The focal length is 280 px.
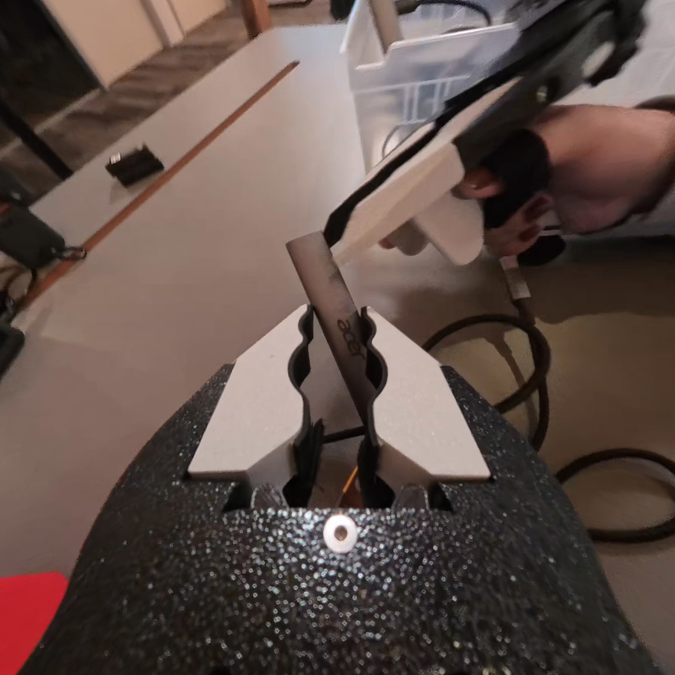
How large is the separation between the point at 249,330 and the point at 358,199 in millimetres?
127

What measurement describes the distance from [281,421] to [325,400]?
0.370 feet

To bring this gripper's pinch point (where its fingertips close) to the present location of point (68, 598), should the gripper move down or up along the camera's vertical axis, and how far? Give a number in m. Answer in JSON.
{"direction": "down", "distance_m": 0.057}

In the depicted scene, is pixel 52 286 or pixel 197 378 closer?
pixel 197 378

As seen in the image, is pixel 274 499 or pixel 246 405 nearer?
pixel 274 499

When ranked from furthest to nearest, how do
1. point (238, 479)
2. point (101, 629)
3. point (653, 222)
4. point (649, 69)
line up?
point (649, 69), point (653, 222), point (238, 479), point (101, 629)

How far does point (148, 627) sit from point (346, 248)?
4.98 inches

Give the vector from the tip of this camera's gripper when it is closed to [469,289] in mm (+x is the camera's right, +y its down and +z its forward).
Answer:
(97, -21, 57)

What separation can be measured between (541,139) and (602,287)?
0.124 metres

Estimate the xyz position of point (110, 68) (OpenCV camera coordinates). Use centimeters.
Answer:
(-228.6, -271.2, 285.8)

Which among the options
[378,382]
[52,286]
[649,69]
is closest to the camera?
[378,382]

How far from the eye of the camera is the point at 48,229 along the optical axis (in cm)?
30.5

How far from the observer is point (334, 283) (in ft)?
0.481

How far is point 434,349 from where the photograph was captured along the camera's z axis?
0.626 ft

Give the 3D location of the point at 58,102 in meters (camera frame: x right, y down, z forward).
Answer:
(-2.609, -2.201, 2.652)

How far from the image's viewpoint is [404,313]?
8.20 inches

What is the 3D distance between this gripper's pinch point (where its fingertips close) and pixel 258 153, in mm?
312

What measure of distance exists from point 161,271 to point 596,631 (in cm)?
33.1

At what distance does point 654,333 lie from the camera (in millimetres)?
172

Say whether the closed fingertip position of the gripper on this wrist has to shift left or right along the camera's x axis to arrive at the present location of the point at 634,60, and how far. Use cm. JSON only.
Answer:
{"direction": "right", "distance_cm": 19.5}

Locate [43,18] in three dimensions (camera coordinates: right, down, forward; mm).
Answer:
(-2510, -2722, 2414)

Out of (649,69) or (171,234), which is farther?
(171,234)

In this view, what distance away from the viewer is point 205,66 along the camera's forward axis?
8.818 feet

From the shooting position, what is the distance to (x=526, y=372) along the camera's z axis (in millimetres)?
174

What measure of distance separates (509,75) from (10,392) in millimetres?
395

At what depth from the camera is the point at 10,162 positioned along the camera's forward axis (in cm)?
234.6

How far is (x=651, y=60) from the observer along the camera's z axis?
186 millimetres
